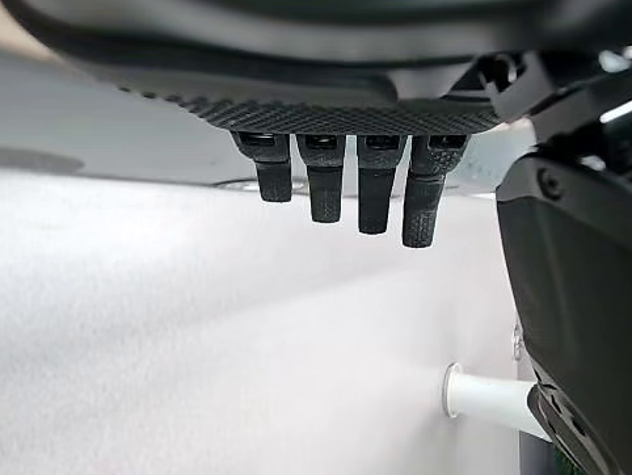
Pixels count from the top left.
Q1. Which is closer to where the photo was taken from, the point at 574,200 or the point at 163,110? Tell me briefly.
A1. The point at 574,200 is closest.

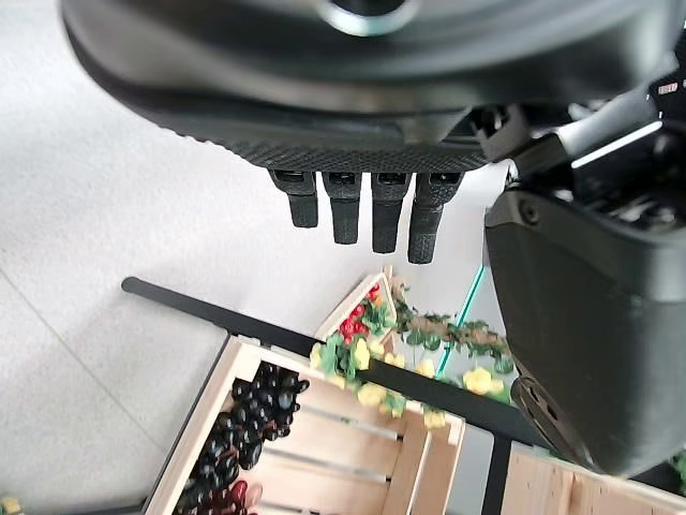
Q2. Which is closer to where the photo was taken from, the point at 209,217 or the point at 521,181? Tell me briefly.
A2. The point at 521,181 is closest.

